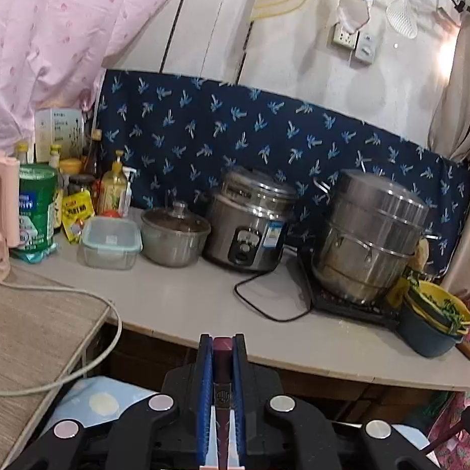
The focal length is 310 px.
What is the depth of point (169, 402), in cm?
7.7
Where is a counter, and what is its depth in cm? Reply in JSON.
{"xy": [201, 298], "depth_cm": 71.0}
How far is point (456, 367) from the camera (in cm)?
68.2
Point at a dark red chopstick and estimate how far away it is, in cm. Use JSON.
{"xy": [222, 404], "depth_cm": 11.7}
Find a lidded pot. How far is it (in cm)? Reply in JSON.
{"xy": [174, 235], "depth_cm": 75.1}
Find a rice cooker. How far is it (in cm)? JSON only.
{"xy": [252, 227], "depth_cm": 80.3}
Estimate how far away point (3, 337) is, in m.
0.39
